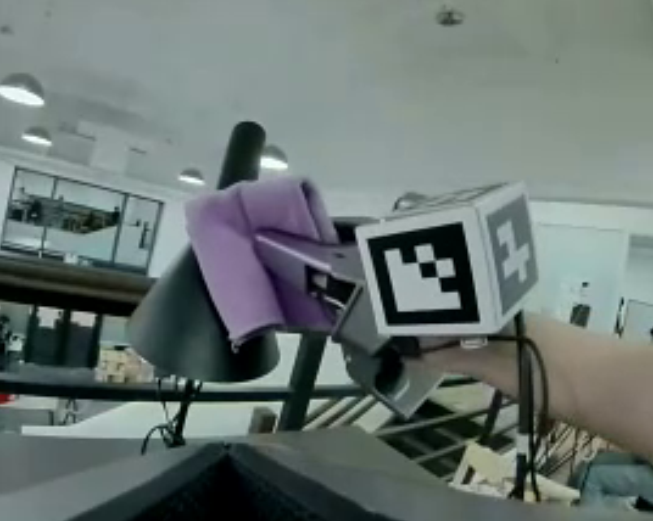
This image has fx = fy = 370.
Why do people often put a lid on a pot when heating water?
A lid keeps the heat in, so the water boils sooner.
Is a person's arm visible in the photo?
Yes, a bare arm can be seen on the right side.
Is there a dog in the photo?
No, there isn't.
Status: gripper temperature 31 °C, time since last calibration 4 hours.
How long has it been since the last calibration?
It has been 4 hours since the last calibration.
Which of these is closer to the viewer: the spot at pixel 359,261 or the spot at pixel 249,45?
The spot at pixel 359,261 is nearer the lens.
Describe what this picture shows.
A hand-held gripper with a patterned marker cube holds a purple cloth against a dark cone-shaped lamp in a large indoor space with lights on the ceiling.
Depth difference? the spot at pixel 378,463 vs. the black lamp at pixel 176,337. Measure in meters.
It's 0.46 m farther away.
